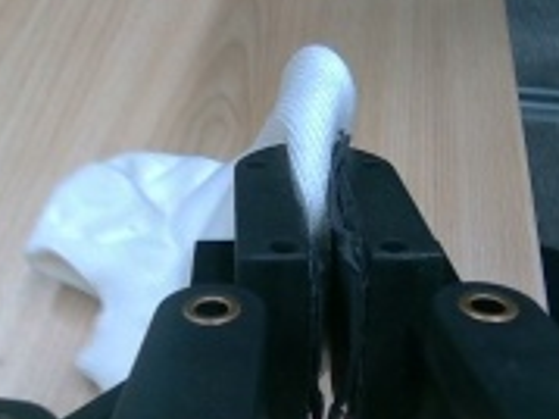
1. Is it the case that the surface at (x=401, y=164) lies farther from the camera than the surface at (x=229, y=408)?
Yes
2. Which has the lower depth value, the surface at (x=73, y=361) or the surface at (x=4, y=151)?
The surface at (x=73, y=361)
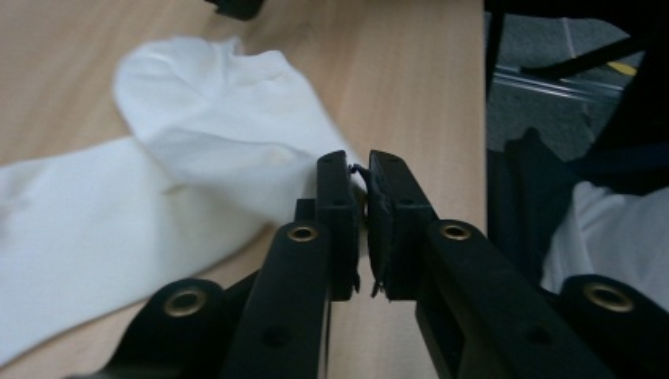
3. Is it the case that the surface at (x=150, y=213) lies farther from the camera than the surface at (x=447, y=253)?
Yes
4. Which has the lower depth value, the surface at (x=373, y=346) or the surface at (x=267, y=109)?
The surface at (x=373, y=346)
